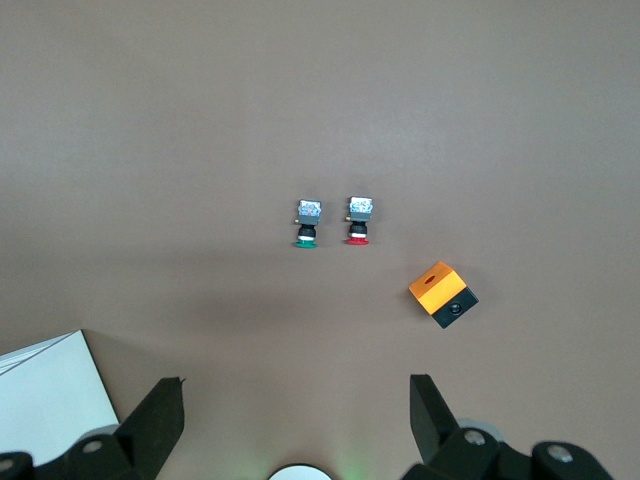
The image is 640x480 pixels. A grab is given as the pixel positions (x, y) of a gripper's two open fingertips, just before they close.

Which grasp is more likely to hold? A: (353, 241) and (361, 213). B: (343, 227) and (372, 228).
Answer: B

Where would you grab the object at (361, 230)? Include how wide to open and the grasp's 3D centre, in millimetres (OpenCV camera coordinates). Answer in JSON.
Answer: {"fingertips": [[344, 220], [374, 220]], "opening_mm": 51, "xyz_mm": [62, -36, 650]}

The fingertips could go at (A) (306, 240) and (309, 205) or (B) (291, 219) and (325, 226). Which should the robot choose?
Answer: B

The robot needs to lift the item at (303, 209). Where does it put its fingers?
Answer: [[292, 221], [324, 224]]

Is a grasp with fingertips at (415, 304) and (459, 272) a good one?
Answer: Yes

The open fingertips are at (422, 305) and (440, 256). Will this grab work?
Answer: No

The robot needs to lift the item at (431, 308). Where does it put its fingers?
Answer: [[421, 312], [464, 277]]

